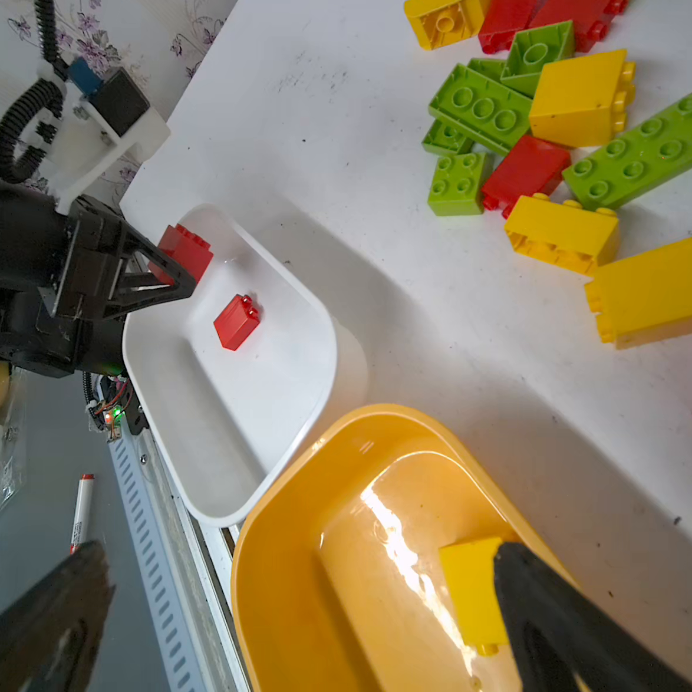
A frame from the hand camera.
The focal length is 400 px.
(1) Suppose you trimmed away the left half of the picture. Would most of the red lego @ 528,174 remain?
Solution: yes
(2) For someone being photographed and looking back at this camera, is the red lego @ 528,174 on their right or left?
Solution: left
